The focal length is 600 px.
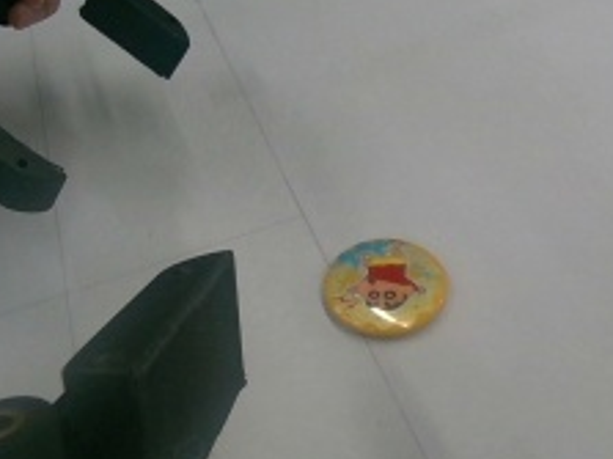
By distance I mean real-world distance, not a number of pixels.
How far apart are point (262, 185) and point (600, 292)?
0.463ft

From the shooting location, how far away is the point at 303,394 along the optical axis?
0.191 meters

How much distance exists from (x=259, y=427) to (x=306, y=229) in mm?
82

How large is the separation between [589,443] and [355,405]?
0.072m

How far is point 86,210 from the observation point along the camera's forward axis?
0.260 meters

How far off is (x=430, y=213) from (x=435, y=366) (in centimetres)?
6.9

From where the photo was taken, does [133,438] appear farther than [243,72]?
No

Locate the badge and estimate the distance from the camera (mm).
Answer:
(386,287), 206 mm

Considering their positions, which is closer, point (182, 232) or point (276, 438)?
point (276, 438)

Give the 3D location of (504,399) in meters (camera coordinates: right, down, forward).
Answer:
(0.062, 0.054, 0.179)

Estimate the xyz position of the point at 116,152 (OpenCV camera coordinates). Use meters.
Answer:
(-0.083, -0.034, 0.283)

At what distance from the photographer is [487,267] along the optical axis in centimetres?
21.4

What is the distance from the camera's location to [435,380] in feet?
0.613

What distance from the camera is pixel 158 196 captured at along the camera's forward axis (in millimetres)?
260

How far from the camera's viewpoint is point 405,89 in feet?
0.957

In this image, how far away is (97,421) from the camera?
2.69 inches

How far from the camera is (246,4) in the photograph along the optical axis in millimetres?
360

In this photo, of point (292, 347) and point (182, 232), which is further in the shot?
point (182, 232)
